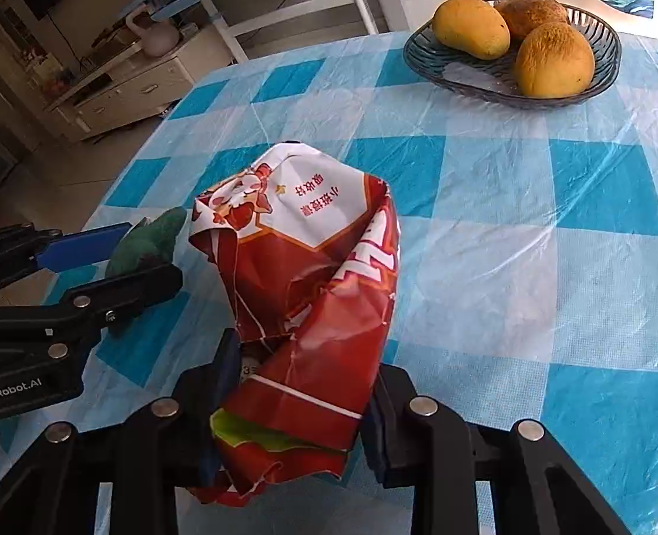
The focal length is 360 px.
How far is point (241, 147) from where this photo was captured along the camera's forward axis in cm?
24.2

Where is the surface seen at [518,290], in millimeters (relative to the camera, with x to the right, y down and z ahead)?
(70, 9, 120)

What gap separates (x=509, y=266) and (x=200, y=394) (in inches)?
4.52

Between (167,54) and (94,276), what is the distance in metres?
1.37

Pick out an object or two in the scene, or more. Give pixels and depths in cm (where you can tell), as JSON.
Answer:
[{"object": "star", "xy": [153, 238], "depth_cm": 15.6}, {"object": "crumpled red snack bag", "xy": [311, 256], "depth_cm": 11.2}, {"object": "dark wire basket", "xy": [605, 74]}]

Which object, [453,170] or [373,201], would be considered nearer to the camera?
[373,201]

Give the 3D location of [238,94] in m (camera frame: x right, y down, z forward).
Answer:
(-0.080, -0.157, 0.294)

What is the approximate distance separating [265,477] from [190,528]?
6.9 centimetres

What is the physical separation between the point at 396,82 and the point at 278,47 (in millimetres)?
1505

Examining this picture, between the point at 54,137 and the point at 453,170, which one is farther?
the point at 54,137

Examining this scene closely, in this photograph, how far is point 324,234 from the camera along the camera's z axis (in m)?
0.11

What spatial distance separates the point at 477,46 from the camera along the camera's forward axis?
0.608 ft

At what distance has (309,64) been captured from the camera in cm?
27.7

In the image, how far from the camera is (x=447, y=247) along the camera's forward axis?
5.59 inches

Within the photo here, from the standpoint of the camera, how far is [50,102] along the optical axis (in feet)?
5.84

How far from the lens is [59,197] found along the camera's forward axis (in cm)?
167.0

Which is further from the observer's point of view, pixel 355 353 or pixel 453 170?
pixel 453 170

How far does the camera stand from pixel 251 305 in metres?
0.11
